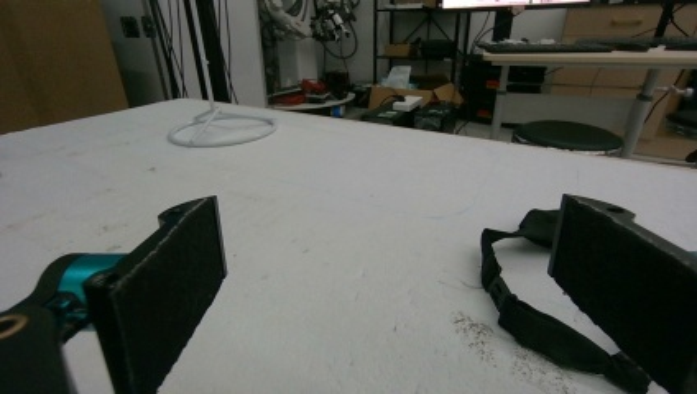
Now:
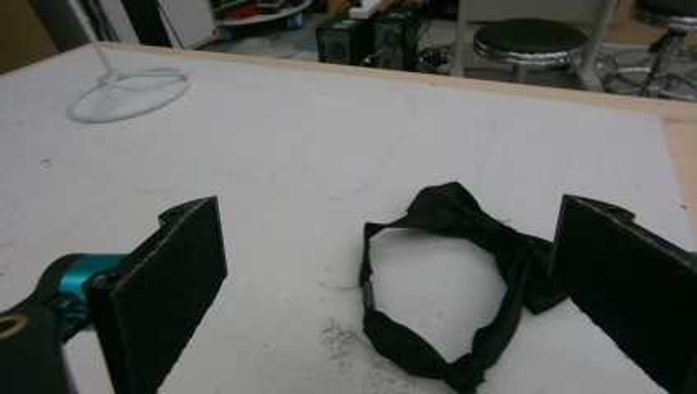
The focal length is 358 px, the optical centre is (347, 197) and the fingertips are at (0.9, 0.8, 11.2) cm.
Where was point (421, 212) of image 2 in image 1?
[537, 226]
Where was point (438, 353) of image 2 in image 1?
[596, 345]
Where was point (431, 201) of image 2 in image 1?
[543, 219]
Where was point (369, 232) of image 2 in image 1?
[487, 239]
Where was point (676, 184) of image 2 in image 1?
out of view
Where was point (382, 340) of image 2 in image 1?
[527, 330]
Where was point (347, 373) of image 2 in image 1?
[490, 360]
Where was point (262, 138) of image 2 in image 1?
[352, 169]
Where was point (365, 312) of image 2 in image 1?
[497, 307]
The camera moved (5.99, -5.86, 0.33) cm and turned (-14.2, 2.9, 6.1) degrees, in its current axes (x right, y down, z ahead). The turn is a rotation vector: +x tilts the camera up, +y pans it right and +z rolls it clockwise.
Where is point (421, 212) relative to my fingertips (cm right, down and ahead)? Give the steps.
In image 1: (537, 226)
Lens distortion: small
Corrected for the turn = (537, 226) rotated by (14.2, -2.9, -6.1) degrees = (515, 118)
Parallax in x = 515 - 421 = 94 px
Pixels from centre = 515 - 347 = 168 px
Depth = (focal length · move right - pixels from centre · move ahead) / parallax = (358 · 5.99 - 168 · 0.33) / 94 = (2144.42 - 55.44) / 94 = 2088.98 / 94 = 22.2 cm
Right of the camera = (x - centre x) · depth / focal length = (421 - 347) · 22.2 / 358 = 4.6 cm
Down from the camera = (y - centre y) · depth / focal length = (212 - 197) · 22.2 / 358 = 0.9 cm
From the fingertips = (right, down, depth) - fingertips = (4.6, 0.9, 22.2) - (0.9, 0.8, 11.2) = (3.7, 0.1, 11.0) cm
Would closing now pinch that exact spot? no
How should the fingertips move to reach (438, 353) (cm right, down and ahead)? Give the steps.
In image 1: (596, 345)
Lens distortion: small
Corrected for the turn = (596, 345) rotated by (14.2, -2.9, -6.1) degrees = (565, 223)
Parallax in y = 223 - 353 = -130 px
Pixels from centre = 223 - 197 = 26 px
Depth = (focal length · move down - pixels from centre · move ahead) / parallax = (358 · (-5.86) - 26 · 0.33) / (-130) = (-2097.88 - 8.58) / (-130) = -2106.46 / (-130) = 16.2 cm
Right of the camera = (x - centre x) · depth / focal length = (438 - 347) · 16.2 / 358 = 4.1 cm
Down from the camera = (y - centre y) · depth / focal length = (353 - 197) · 16.2 / 358 = 7.1 cm
From the fingertips = (right, down, depth) - fingertips = (4.1, 7.1, 16.2) - (0.9, 0.8, 11.2) = (3.2, 6.3, 5.0) cm
Would closing now pinch that exact spot? no
